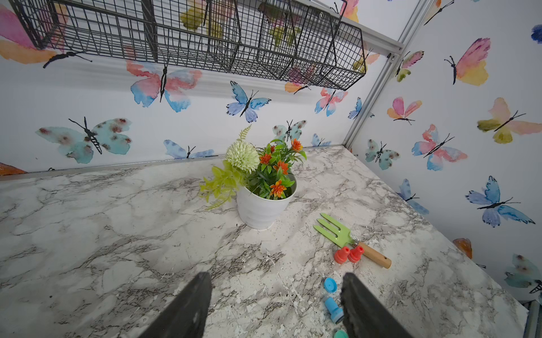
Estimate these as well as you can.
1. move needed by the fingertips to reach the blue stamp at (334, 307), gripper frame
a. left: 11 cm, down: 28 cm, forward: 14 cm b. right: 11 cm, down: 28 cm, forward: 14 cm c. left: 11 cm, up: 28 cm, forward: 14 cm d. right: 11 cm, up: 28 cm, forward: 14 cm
b
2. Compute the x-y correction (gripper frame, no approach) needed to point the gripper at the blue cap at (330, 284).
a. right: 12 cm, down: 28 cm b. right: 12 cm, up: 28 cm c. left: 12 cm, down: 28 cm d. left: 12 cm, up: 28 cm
a
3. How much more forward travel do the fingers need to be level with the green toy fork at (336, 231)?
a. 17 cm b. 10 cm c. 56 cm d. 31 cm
d
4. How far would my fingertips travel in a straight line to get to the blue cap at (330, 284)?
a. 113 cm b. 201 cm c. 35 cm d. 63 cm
c
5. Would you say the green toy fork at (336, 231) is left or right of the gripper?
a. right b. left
a
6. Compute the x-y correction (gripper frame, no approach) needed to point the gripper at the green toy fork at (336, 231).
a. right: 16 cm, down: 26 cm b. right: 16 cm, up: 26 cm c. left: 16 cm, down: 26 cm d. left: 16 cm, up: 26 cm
a
